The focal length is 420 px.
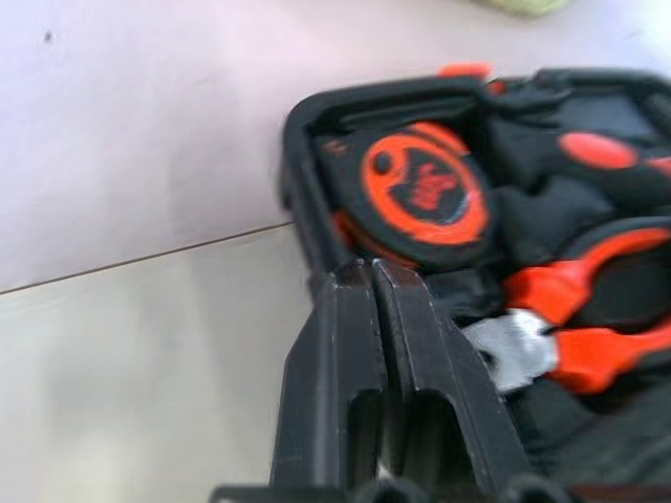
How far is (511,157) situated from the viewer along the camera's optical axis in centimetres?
15.6

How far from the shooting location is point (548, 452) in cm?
10.8

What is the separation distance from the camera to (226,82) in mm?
163

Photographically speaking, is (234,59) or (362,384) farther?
(234,59)

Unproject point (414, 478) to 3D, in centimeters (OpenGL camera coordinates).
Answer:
(1.3, -3.7, -6.6)

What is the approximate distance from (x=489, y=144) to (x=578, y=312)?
7.1 centimetres

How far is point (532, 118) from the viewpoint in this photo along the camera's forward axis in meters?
0.169

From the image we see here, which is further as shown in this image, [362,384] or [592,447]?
[592,447]

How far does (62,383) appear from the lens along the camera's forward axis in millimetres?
107

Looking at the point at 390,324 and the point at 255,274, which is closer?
the point at 390,324

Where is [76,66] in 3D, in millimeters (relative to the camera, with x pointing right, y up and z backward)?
(-92, 67, -146)

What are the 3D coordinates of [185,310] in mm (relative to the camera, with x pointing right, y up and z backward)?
(-44, -17, -122)

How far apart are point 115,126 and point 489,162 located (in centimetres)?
13.7

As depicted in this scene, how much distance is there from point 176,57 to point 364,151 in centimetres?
8.9

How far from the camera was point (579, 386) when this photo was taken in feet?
0.400

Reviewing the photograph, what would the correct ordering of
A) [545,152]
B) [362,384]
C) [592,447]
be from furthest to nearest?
[545,152], [592,447], [362,384]

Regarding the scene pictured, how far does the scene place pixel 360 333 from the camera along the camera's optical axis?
0.216 ft

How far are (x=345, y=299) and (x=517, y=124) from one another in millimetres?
134

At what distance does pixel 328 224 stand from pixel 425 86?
7.3cm

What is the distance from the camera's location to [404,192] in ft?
0.428

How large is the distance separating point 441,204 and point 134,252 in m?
0.097

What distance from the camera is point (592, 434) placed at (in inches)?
4.44

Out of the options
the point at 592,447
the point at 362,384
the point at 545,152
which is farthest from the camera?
the point at 545,152
